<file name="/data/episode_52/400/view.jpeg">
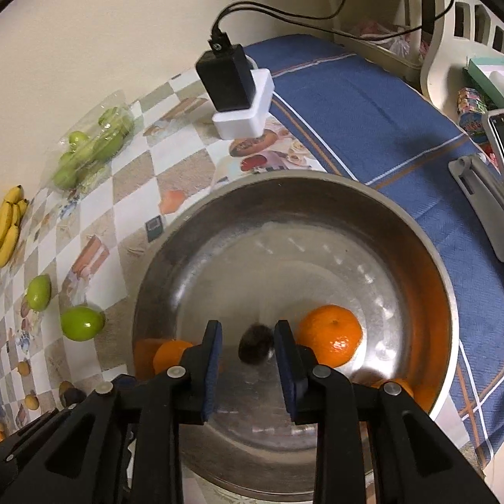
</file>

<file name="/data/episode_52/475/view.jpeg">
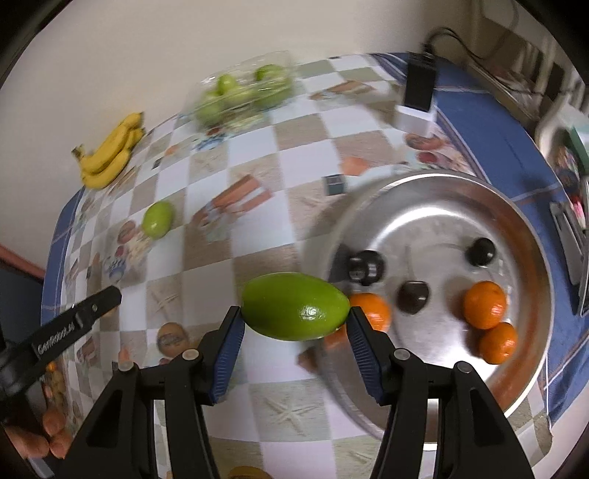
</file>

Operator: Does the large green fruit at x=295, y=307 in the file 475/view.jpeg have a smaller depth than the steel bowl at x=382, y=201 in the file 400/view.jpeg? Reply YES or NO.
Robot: YES
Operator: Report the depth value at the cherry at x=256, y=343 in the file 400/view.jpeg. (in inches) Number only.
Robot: 6.6
